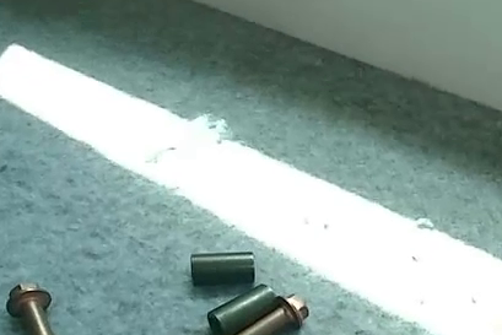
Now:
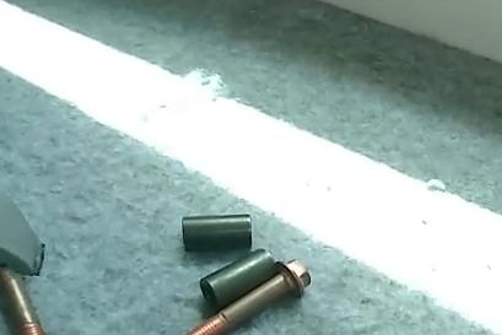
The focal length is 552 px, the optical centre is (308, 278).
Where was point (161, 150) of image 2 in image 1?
[171, 190]
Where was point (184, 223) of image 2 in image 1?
[193, 260]
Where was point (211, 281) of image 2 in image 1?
[218, 314]
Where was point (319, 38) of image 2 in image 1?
[317, 83]
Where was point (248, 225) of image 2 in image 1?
[251, 261]
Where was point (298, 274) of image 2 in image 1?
[297, 307]
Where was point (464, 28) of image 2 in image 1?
[452, 75]
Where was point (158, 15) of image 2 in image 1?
[168, 61]
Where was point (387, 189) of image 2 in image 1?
[380, 227]
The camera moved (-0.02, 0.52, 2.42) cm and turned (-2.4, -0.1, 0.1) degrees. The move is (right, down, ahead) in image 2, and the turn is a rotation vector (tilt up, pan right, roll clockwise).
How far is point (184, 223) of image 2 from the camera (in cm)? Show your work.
In image 1: (193, 260)
Lens distortion: small
Corrected for the turn = (193, 260) rotated by (2.4, 0.1, -0.1) degrees = (194, 237)
Shift in y = 237 - 223 = 14 px
Pixels from centre = 237 - 278 = -41 px
Depth = (focal length * move down - pixels from centre * move ahead) / shift = (552 * 0.52 - (-41) * 2.42) / 14 = (287.04 - (-99.22)) / 14 = 386.26 / 14 = 27.6 cm
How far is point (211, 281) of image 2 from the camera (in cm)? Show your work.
In image 1: (218, 314)
Lens distortion: small
Corrected for the turn = (218, 314) rotated by (2.4, 0.1, -0.1) degrees = (219, 291)
Shift in y = 291 - 281 = 10 px
Pixels from centre = 291 - 278 = 13 px
Depth = (focal length * move down - pixels from centre * move ahead) / shift = (552 * 0.52 - 13 * 2.42) / 10 = (287.04 - 31.46) / 10 = 255.58 / 10 = 25.6 cm
